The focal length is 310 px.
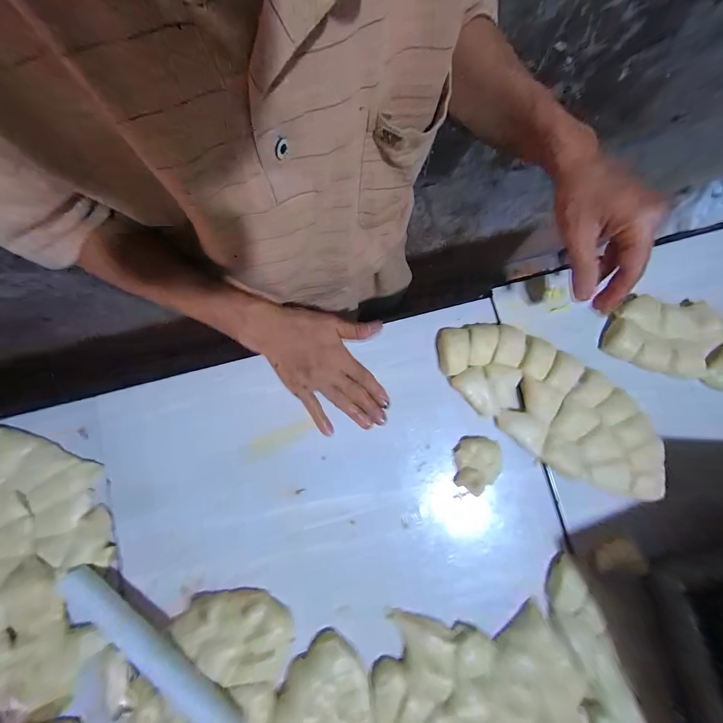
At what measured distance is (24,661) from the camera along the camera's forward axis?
1.033 feet

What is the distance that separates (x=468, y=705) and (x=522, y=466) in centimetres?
24.8

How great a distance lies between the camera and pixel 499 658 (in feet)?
1.07

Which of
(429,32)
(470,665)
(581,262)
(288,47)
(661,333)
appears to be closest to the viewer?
(288,47)

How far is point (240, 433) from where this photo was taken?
42.1 centimetres

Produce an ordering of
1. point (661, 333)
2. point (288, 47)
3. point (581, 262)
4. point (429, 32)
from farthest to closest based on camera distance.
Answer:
point (661, 333)
point (581, 262)
point (429, 32)
point (288, 47)

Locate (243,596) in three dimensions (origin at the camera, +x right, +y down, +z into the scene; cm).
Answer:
(-12.8, 25.6, 33.4)

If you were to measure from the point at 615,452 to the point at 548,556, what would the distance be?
136 mm

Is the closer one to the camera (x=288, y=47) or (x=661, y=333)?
(x=288, y=47)

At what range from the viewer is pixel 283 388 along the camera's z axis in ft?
1.51

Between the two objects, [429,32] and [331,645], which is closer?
[429,32]

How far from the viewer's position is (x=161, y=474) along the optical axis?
0.37 m

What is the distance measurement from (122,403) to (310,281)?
269 millimetres

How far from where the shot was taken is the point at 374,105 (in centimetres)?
23.4

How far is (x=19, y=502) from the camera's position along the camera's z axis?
34.1 centimetres

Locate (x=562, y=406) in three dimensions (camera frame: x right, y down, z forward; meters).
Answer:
(0.229, 0.051, 0.350)

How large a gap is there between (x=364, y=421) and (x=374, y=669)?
0.851 ft

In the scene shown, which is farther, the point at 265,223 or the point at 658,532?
the point at 658,532

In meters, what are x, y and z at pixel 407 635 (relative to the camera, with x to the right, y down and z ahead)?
(0.049, 0.296, 0.332)

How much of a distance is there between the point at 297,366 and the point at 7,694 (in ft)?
1.48

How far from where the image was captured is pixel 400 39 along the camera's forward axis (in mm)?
212

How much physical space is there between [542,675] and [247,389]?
47.0 centimetres

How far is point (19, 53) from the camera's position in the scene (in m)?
0.15
